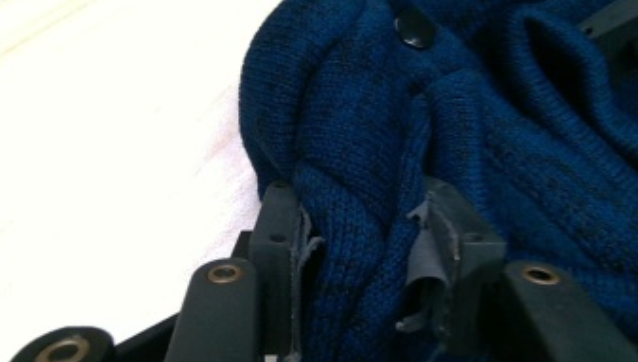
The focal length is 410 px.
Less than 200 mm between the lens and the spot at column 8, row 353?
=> yes
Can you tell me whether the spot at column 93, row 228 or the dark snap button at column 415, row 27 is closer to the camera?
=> the dark snap button at column 415, row 27
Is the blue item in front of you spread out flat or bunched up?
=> It is bunched up in folds.
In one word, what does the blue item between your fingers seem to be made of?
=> Fabric
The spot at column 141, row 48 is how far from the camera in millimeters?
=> ~144 mm
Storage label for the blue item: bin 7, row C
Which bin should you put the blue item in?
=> Bin 7
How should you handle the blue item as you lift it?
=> Grip gently and avoid snagging it.
